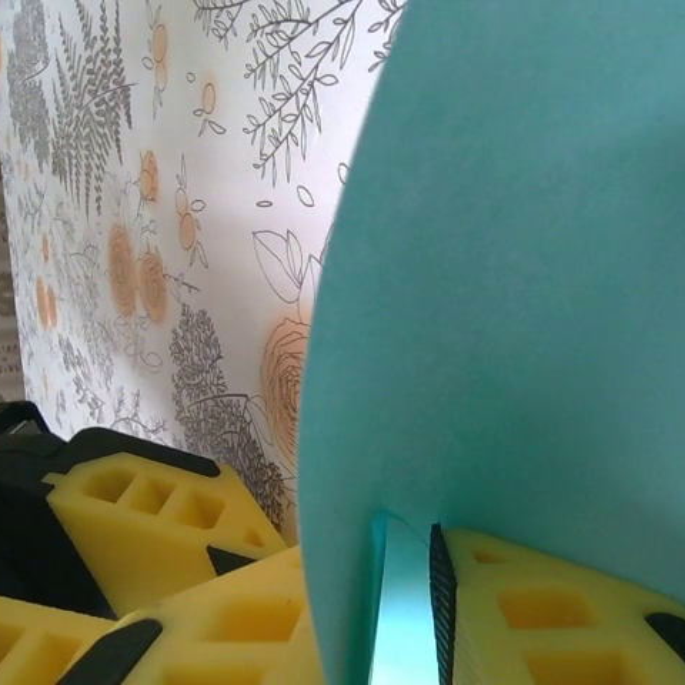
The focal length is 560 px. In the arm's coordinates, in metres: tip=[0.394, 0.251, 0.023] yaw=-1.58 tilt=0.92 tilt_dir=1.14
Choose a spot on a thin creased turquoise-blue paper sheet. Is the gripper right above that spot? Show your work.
Thin creased turquoise-blue paper sheet: pixel (580, 348)
Spot straight below the gripper: (402, 554)
Error right in the picture: about 0.030 m
Error up in the picture: about 0.036 m
Picture right, in the arm's axes = (cos(yaw), sin(yaw)) = (cos(-1.58), sin(-1.58)) = (-0.009, -1.000)
Picture up, in the arm's axes = (-sin(yaw), cos(yaw)) = (1.000, -0.009)
Move = error right * picture right + error up * picture up = 0.030 * (-0.009, -1.000) + 0.036 * (1.000, -0.009) = (0.036, -0.030) m
Goal = tip + move = (0.394, 0.251) + (0.036, -0.030) = (0.430, 0.221) m
Length of the move = sqrt(0.036^2 + (-0.030)^2) = 0.047 m
Lined up (within 0.02 m)? 0.047 >= 0.02, so no
